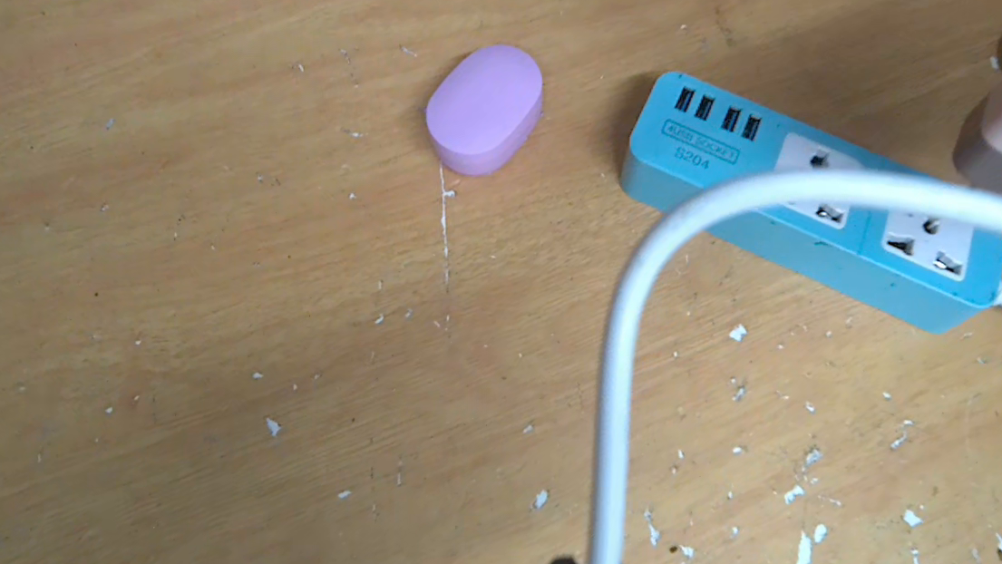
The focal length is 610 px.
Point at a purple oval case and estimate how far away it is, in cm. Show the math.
Position in the image: (481, 113)
Opposite edges: (442, 162), (530, 56)
Size in pixels = sqrt((530 - 442)^2 + (162 - 56)^2) = 138 px
Real size ≈ 6.1 cm
Depth = focal length * real size / size in pixels = 610 * 6.1 / 138 = 27.0 cm
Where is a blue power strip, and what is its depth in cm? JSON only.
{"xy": [917, 265], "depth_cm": 24.2}
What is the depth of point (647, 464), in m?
0.238
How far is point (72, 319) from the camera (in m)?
0.249
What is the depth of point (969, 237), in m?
0.247
